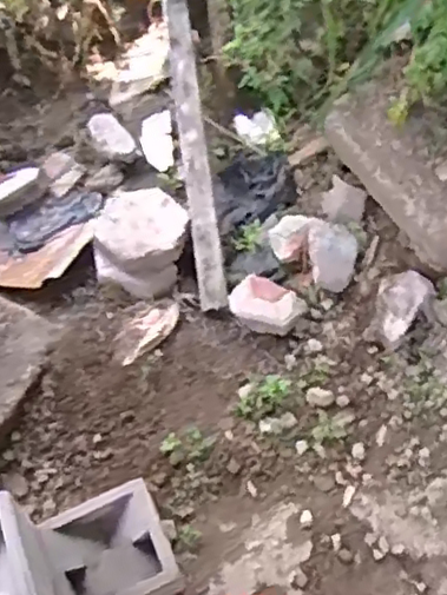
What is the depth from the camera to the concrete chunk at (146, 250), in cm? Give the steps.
Opposite edges: (142, 188), (142, 299)
Real size parallel to the image plane ≈ 26.2 cm
Apparent size = 299 - 188 = 111 px
Focal length ≈ 740 px
Distance = focal length × real size / apparent size = 740 × 26.2 / 111 = 174.7 cm
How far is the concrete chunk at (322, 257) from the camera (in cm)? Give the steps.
Opposite edges: (269, 244), (358, 244)
Real size parallel to the image plane ≈ 21.3 cm
Apparent size = 358 - 269 = 89 px
Distance = focal length × real size / apparent size = 740 × 21.3 / 89 = 177.1 cm
